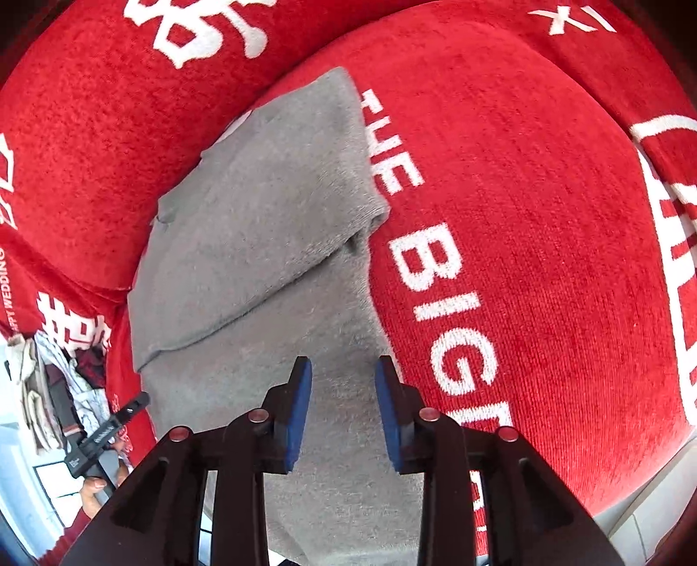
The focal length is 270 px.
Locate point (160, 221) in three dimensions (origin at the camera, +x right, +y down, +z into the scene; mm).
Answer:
(-258, -103, 301)

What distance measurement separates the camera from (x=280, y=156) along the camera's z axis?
0.185 metres

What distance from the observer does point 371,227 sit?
0.146 meters

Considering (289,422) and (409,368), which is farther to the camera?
(409,368)

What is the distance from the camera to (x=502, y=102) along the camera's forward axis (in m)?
0.116

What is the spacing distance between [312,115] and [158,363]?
324 millimetres

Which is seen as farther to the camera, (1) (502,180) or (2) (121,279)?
(2) (121,279)

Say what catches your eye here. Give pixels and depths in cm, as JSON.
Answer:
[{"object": "seat cushion", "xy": [522, 217], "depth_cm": 11.2}]

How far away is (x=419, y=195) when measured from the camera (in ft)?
0.456

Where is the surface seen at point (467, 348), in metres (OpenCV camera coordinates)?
(0.060, 0.026, 0.120)

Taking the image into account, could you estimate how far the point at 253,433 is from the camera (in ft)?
0.228

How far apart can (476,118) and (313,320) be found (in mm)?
162

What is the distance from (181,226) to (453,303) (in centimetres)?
29.0

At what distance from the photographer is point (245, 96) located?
228mm

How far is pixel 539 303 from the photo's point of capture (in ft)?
0.344

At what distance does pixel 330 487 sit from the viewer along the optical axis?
0.141 meters

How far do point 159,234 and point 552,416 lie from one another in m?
0.442
